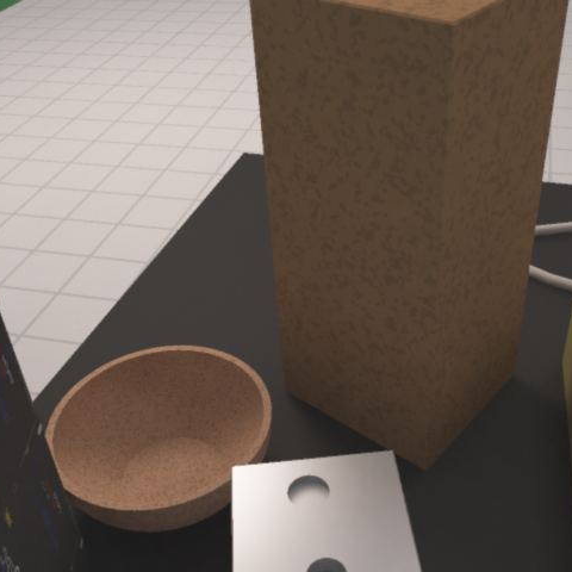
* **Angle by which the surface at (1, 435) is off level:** 90°
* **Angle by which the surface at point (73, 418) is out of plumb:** 13°
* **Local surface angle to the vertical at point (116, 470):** 52°
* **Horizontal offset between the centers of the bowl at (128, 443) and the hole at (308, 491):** 8.2 cm
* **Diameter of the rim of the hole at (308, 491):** 1.5 cm
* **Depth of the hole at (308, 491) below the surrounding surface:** 0.4 cm
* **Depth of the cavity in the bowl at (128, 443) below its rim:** 3.6 cm
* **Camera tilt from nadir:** 55°
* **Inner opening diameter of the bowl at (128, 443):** 8.7 cm
